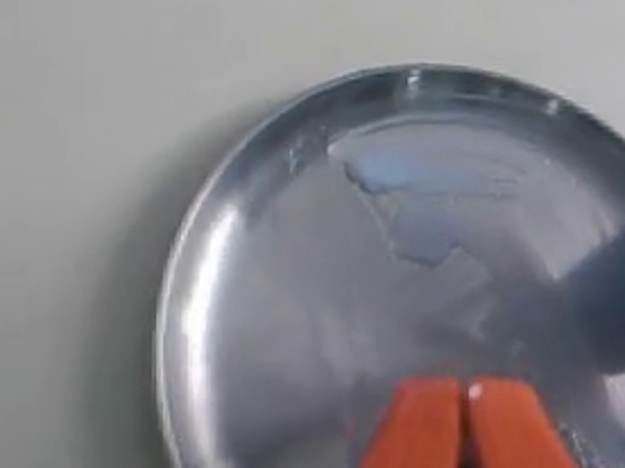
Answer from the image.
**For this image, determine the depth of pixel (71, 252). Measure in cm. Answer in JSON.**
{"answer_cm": 43.2}

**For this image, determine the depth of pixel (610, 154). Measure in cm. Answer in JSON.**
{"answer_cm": 48.5}

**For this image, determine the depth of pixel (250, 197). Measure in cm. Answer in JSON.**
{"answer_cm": 44.9}

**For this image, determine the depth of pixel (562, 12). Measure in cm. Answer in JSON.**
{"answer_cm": 53.2}

